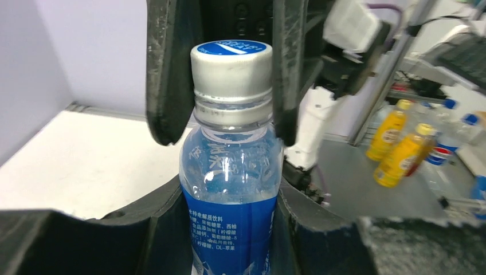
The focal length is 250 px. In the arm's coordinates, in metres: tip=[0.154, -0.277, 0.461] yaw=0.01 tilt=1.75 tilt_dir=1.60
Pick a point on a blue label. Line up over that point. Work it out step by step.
Blue label: at (225, 47)
Going straight down, the gripper lands: below the picture
Gap right in the picture ≈ -0.009 m
Gap up in the picture ≈ -0.018 m (measured in the arm's xy plane; from this camera angle, the point appears above the landing spot)
Picture right, in the arm's axes = (cos(yaw), sin(yaw)) = (cos(0.01), sin(0.01)) = (1.000, 0.010)
Picture up, in the arm's axes = (-sin(yaw), cos(yaw)) = (-0.010, 1.000)
Move = gap right · picture right + gap up · picture up = -0.009 · (1.000, 0.010) + (-0.018) · (-0.010, 1.000) = (-0.009, -0.018) m
New position = tip + move = (0.154, -0.277) + (-0.009, -0.018) = (0.145, -0.295) m
Distance to move = √((-0.009)² + (-0.018)²) = 0.02012 m
Already lined up (within 0.02 m)? 0.02012 ≥ 0.02, so no
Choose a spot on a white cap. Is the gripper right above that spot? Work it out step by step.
White cap: at (230, 62)
Going straight down, the gripper lands: below the picture
Gap right in the picture ≈ -0.007 m
Gap up in the picture ≈ -0.030 m (measured in the arm's xy plane; from this camera angle, the point appears above the landing spot)
Picture right, in the arm's axes = (cos(yaw), sin(yaw)) = (cos(0.01), sin(0.01)) = (1.000, 0.010)
Picture up, in the arm's axes = (-sin(yaw), cos(yaw)) = (-0.010, 1.000)
Move = gap right · picture right + gap up · picture up = -0.007 · (1.000, 0.010) + (-0.030) · (-0.010, 1.000) = (-0.007, -0.030) m
New position = tip + move = (0.154, -0.277) + (-0.007, -0.030) = (0.147, -0.307) m
Distance to move = √((-0.007)² + (-0.030)²) = 0.031 m
Lined up (within 0.02 m)? 0.031 ≥ 0.02, so no
